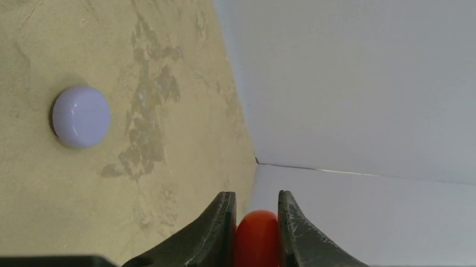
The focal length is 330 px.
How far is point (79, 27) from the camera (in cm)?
26.3
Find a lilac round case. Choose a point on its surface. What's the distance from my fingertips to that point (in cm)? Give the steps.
Where the fingertips would meet: at (256, 197), depth ~ 14.8 cm
Lilac round case: at (80, 113), depth ~ 24.8 cm
Forward = object depth - fingertip depth = 24.8 - 14.8 = 10.0 cm
Right of the fingertips ~ -13.9 cm
Down from the fingertips ~ -4.7 cm
Distance = sqrt(forward**2 + right**2 + down**2) = sqrt(10.0**2 + (-13.9)**2 + (-4.7)**2) = 17.8 cm
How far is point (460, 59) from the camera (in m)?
0.578
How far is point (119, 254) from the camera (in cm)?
34.2
